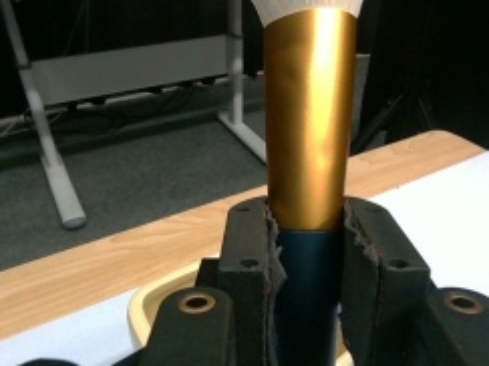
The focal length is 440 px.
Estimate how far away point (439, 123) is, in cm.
135.6
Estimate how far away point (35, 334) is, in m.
0.306
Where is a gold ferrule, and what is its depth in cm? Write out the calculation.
Position in the image: (308, 39)
Edge pixels: (309, 11), (309, 230)
Size in the image = 230 − 11 = 219 px
True size ≈ 4.3 cm
Distance from the camera = focal length × true size ÷ size in the image = 440 × 4.3 ÷ 219 = 8.6 cm
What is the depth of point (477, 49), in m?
1.146
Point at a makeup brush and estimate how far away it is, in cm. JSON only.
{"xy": [306, 9], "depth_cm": 8.3}
